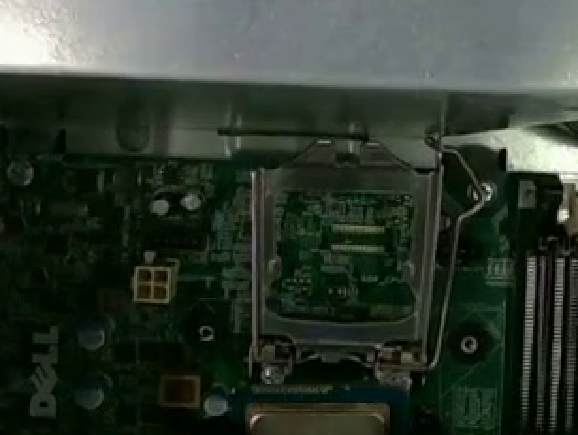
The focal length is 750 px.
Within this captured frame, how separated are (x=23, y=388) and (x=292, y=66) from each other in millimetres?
178

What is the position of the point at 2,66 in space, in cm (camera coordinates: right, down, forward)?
(-2.8, -1.5, 7.1)

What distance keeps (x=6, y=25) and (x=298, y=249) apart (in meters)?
0.150

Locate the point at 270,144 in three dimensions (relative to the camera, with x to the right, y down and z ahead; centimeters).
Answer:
(-0.6, -2.1, 21.5)

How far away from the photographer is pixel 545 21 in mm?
71

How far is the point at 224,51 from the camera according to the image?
7.1 cm

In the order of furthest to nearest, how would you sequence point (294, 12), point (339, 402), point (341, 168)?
point (341, 168) → point (339, 402) → point (294, 12)

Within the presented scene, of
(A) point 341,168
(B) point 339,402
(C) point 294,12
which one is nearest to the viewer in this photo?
(C) point 294,12

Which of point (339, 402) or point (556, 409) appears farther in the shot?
point (556, 409)

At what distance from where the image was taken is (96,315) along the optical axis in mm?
216

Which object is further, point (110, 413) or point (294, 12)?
point (110, 413)

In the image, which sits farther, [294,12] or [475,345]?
[475,345]

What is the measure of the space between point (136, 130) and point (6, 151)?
0.039 m

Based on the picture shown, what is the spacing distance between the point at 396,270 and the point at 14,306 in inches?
4.36

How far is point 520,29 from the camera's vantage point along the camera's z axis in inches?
2.78

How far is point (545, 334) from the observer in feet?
0.703

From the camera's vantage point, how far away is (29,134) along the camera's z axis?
218 millimetres

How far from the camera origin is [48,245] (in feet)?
0.703

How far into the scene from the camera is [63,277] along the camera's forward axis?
0.708ft

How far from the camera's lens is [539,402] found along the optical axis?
0.216 m

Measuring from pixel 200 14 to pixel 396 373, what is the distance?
0.163 metres

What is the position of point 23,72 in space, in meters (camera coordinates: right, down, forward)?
(-0.026, -0.014, 0.072)

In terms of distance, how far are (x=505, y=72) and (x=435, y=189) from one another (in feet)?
0.449
